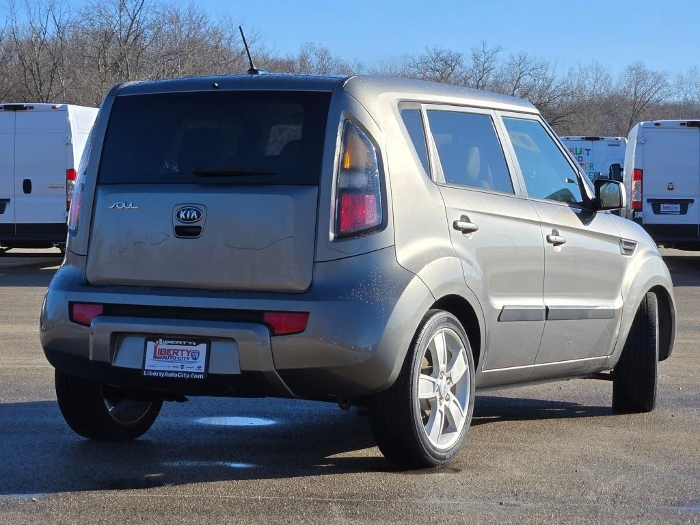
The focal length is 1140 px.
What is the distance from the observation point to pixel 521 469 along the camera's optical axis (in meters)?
5.15

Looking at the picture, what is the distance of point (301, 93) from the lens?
491 cm

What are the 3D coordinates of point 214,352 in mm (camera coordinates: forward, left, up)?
(4699, 560, -371)

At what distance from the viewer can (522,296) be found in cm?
561

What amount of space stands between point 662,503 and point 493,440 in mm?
1371

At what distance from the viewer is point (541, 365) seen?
589cm

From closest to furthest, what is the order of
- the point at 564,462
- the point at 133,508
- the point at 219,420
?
1. the point at 133,508
2. the point at 564,462
3. the point at 219,420

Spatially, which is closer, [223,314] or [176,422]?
[223,314]

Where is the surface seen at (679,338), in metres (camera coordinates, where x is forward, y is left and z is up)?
(10.34, -2.99, -0.69)

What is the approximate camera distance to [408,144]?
5.01m

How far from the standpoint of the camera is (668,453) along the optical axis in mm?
5543

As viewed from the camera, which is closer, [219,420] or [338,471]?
[338,471]

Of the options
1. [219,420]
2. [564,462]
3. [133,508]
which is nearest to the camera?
[133,508]

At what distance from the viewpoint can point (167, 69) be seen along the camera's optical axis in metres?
40.5

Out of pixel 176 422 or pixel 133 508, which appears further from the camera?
pixel 176 422

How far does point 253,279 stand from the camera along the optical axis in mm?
4727

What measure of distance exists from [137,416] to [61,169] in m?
12.0

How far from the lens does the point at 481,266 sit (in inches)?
209

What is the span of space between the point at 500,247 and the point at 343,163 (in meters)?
1.06

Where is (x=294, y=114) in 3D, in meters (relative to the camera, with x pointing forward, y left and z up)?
(4.89, 0.24, 0.64)

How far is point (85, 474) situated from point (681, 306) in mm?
9595

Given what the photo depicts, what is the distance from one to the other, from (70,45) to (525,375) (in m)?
38.1

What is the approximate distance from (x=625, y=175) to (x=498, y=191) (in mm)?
14200
